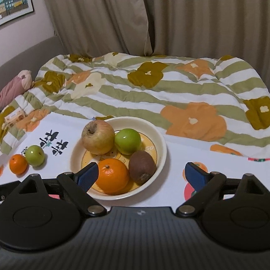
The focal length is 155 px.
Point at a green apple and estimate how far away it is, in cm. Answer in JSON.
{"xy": [127, 141], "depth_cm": 29.0}
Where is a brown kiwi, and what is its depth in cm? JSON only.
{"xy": [142, 167], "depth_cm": 24.9}
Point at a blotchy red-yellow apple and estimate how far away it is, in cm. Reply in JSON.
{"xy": [98, 137], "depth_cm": 28.8}
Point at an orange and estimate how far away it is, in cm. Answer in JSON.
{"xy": [113, 176], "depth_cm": 23.9}
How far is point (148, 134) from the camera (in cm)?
34.1
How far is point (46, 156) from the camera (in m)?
0.355
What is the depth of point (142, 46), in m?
1.102
